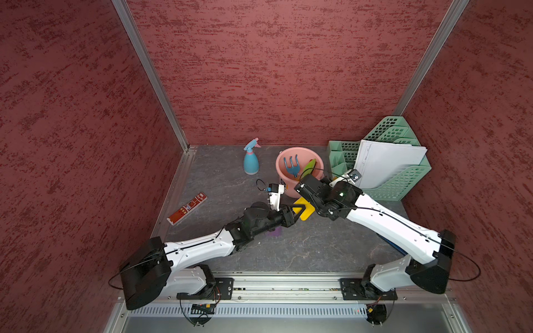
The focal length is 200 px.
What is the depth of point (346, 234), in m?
0.90
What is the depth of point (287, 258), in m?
0.83
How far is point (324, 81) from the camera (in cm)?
94.1
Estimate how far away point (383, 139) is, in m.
1.01
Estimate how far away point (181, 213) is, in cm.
93.1
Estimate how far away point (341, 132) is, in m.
1.19
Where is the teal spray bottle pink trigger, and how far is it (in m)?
(251, 163), 1.060 m
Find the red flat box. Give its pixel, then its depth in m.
(175, 218), 0.926 m
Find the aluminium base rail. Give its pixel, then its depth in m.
(233, 302), 0.729 m
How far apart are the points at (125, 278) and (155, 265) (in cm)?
6.3
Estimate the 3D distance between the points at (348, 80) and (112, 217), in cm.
111.1
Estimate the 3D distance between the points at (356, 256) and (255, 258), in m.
0.42
